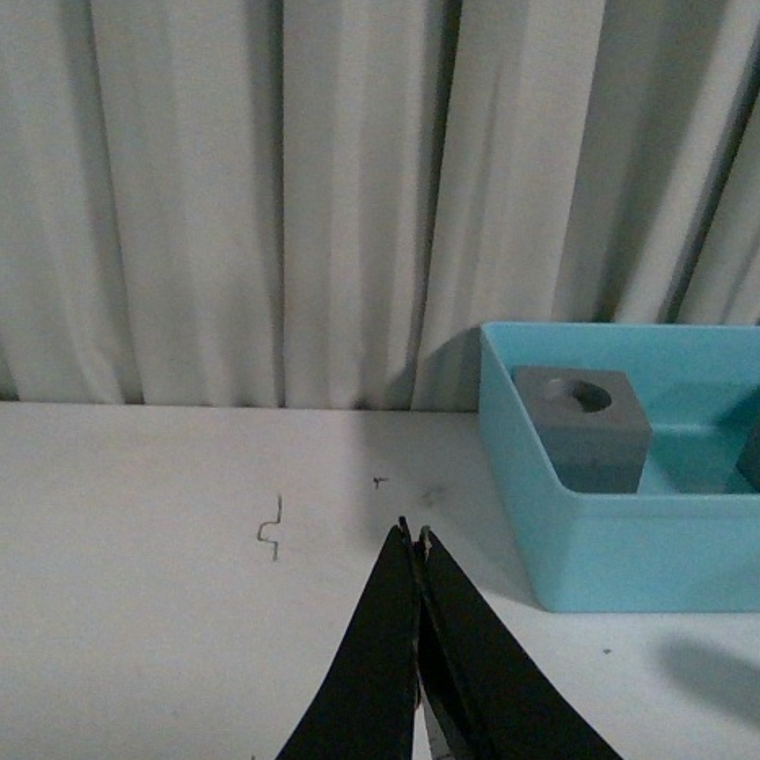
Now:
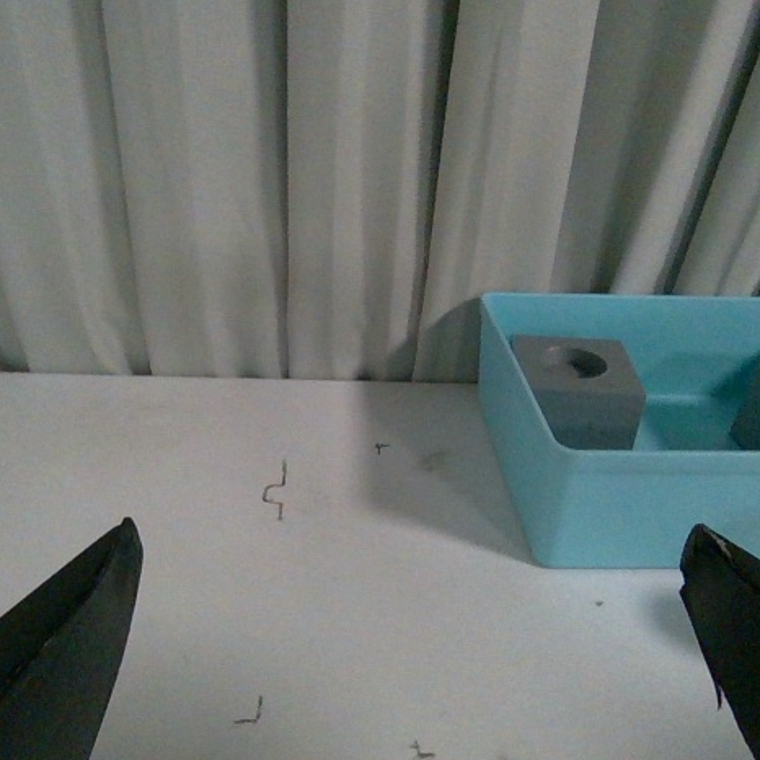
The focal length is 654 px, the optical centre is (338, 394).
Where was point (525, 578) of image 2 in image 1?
[529, 622]
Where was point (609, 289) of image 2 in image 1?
[612, 317]
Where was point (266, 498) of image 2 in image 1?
[261, 536]
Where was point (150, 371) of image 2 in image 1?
[143, 400]
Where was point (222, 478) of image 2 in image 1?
[215, 514]
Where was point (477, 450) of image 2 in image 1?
[477, 484]
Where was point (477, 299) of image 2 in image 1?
[477, 328]
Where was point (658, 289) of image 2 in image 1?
[662, 316]
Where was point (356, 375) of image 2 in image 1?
[354, 405]
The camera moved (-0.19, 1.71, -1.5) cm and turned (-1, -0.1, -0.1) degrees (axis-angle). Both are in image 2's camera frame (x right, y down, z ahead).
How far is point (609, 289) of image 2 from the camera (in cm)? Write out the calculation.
Match in image 1: (612, 317)
Lens distortion: small
Without the rotation = (612, 317) rotated by (1, 0.1, 0.1) degrees = (614, 306)
Parallax in y = 306 - 289 = 17 px
Pixels from centre = 306 - 394 = -88 px
Depth = (focal length * move down - pixels from centre * move ahead) / parallax = (654 * 1.71 - (-88) * (-1.5)) / 17 = (1118.34 - 132) / 17 = 986.34 / 17 = 58.0 cm
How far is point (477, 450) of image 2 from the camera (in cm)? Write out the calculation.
Match in image 1: (477, 484)
Lens distortion: small
Without the rotation = (477, 484) rotated by (1, 0.1, 0.1) degrees = (478, 473)
Parallax in y = 473 - 450 = 23 px
Pixels from centre = 473 - 394 = 79 px
Depth = (focal length * move down - pixels from centre * move ahead) / parallax = (654 * 1.71 - 79 * (-1.5)) / 23 = (1118.34 - (-118.5)) / 23 = 1236.84 / 23 = 53.8 cm
